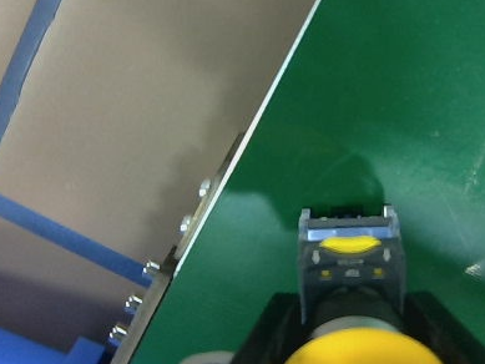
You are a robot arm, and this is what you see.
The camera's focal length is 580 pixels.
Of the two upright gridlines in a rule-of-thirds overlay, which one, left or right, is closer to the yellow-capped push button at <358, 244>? Right
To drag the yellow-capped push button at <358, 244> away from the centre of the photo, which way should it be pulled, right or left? Right
